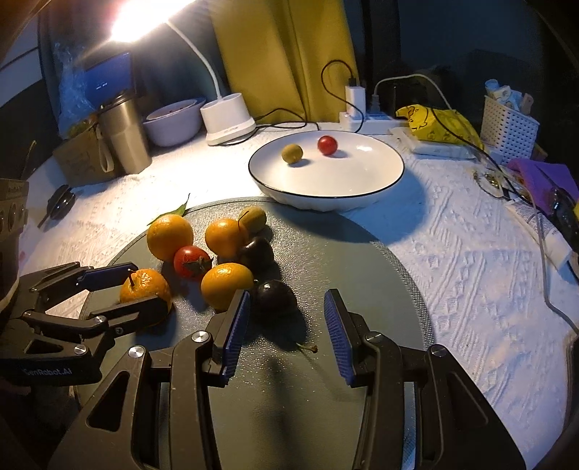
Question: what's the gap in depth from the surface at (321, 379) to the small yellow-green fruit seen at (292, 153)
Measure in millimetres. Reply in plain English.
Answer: The distance from the camera to the small yellow-green fruit seen at (292, 153) minus the distance to the surface at (321, 379) comes out to 160 millimetres.

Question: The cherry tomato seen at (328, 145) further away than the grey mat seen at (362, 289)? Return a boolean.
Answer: true

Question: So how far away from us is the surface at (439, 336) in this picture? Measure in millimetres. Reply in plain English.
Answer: Relative to the camera, the surface at (439, 336) sits at a depth of 116 millimetres.

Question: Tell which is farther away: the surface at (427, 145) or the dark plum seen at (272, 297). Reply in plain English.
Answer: For the surface at (427, 145) versus the dark plum seen at (272, 297), the deeper object is the surface at (427, 145).

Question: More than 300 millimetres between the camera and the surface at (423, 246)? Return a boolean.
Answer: false

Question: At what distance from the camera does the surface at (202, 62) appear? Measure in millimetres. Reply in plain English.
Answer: The image puts the surface at (202, 62) at a depth of 310 millimetres.

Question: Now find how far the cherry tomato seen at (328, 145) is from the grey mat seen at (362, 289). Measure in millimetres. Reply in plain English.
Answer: The distance from the grey mat seen at (362, 289) to the cherry tomato seen at (328, 145) is 201 millimetres.

